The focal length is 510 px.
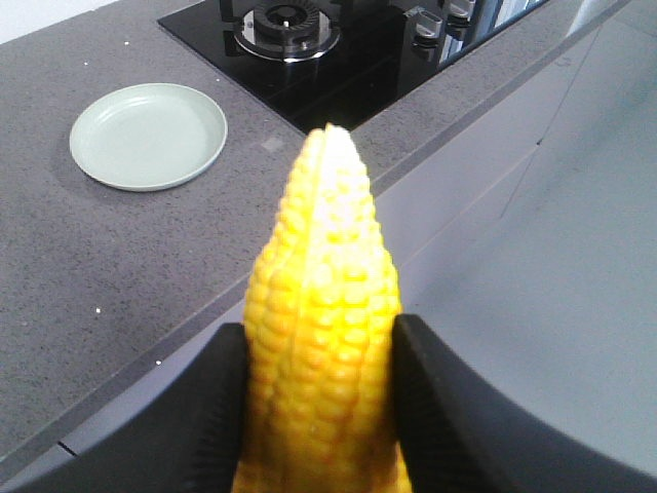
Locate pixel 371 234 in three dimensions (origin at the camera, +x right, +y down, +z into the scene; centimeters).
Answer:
(1.2, 0.2, 11.3)

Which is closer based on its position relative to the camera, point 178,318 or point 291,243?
point 291,243

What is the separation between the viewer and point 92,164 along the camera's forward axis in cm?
64.0

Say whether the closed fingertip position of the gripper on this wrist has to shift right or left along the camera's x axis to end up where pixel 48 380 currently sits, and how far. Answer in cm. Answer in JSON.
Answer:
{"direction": "left", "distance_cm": 25.4}

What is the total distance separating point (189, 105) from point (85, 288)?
301mm

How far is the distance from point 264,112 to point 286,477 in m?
0.669

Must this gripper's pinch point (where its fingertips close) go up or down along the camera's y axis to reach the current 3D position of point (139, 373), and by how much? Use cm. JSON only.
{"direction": "down", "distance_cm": 12.1}

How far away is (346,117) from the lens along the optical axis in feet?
2.414

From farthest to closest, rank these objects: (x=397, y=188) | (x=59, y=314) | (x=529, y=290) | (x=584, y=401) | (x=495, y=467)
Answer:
(x=529, y=290) → (x=584, y=401) → (x=397, y=188) → (x=59, y=314) → (x=495, y=467)

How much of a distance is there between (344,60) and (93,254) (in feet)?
1.597

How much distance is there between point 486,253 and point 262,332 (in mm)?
1603

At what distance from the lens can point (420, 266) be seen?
43.90 inches

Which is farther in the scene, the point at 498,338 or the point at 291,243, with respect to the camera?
the point at 498,338

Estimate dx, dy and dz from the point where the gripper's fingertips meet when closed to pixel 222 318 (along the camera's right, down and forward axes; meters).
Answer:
(-0.110, 0.077, 0.454)

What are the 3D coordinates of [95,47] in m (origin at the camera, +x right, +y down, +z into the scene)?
(-0.355, -0.281, 0.811)

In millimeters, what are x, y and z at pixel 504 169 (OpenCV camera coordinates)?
(414, -121, 1138)

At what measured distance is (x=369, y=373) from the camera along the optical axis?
0.107 metres

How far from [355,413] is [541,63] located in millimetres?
906

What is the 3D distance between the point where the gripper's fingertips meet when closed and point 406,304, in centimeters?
123.0

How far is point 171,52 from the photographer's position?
81.3cm

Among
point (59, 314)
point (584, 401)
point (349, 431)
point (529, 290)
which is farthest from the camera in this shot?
point (529, 290)

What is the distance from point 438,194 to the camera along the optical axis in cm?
90.7

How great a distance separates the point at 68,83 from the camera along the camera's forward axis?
0.752 meters

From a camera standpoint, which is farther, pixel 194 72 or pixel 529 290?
pixel 529 290

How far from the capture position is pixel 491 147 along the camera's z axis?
3.186 ft

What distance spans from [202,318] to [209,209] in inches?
5.57

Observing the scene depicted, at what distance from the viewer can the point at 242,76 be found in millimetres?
780
